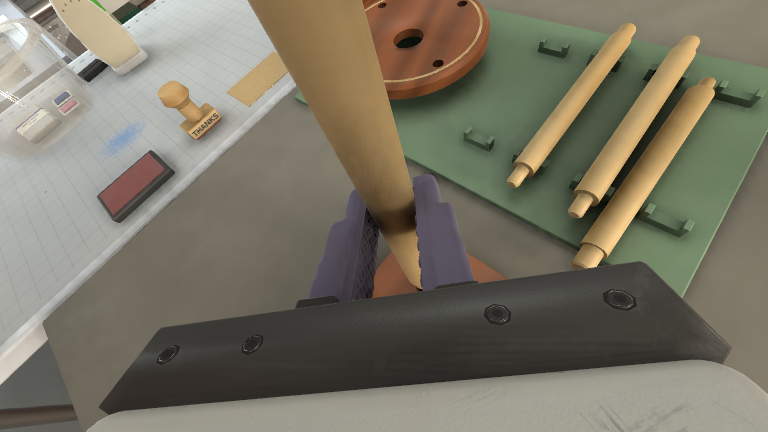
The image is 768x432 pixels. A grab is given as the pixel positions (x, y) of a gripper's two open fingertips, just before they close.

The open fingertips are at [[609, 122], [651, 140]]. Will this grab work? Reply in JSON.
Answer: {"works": true}

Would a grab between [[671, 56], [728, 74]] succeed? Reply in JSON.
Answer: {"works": false, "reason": "off_balance"}

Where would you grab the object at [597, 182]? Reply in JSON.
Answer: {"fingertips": [[606, 122], [656, 138]]}

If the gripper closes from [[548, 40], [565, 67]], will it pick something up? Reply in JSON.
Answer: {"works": false, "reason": "slips"}

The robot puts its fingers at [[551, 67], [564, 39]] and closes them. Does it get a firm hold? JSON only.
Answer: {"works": true}

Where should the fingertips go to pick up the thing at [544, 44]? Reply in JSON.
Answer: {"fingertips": [[528, 54], [578, 50]]}

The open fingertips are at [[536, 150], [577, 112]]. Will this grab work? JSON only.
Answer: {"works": false, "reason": "too_narrow"}

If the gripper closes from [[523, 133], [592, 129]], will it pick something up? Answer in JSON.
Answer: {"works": true}

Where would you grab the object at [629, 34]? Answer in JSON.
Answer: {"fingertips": [[551, 104], [592, 117]]}

